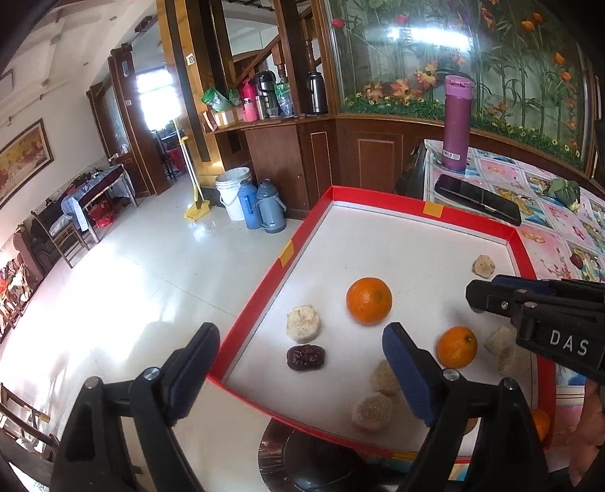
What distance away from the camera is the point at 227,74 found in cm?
155.0

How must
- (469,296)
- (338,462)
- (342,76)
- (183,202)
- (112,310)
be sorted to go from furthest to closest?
(183,202) → (112,310) → (342,76) → (469,296) → (338,462)

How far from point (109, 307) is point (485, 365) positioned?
204.7 centimetres

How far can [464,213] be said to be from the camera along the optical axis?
0.782 feet

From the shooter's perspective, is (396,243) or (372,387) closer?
(372,387)

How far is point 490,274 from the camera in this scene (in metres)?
0.186

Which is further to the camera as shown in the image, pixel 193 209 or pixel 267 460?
pixel 193 209

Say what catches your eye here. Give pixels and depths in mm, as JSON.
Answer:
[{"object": "tiled floor", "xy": [132, 284], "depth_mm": 1466}, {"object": "dark red date", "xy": [305, 357], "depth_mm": 141}, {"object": "large orange", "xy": [369, 300], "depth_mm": 155}, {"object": "smaller orange", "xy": [457, 346], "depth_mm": 122}]

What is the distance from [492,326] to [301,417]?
177 millimetres

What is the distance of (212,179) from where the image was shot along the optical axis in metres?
2.007

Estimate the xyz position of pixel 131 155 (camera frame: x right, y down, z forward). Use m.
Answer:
(-2.558, -1.413, 2.655)

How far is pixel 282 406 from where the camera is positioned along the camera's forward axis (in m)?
0.129

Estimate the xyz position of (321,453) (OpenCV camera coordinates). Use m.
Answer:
(0.012, 0.131, 0.106)

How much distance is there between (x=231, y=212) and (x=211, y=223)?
0.255 meters

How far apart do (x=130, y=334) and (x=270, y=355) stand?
1493 mm

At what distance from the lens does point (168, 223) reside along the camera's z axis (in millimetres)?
2125

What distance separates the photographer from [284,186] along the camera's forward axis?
1.626 meters

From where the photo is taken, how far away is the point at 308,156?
142.3cm
